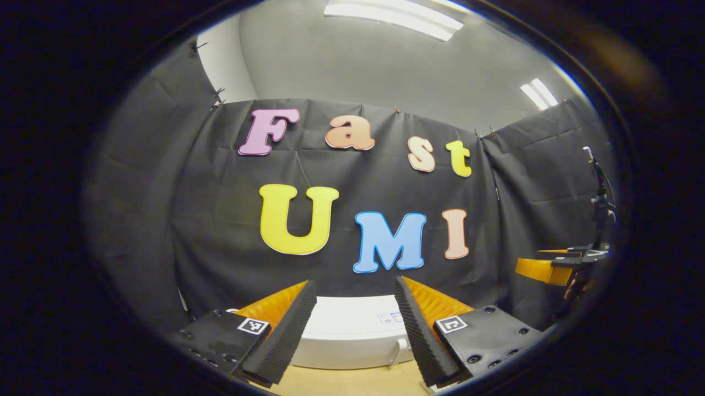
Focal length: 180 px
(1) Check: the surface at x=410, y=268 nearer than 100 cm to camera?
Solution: Yes
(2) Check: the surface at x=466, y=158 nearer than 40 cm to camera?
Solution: No
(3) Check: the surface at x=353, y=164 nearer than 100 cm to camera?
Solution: Yes
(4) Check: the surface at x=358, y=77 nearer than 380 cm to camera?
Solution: Yes
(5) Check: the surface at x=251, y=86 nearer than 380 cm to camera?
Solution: Yes
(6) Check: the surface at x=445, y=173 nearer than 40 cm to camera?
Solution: No
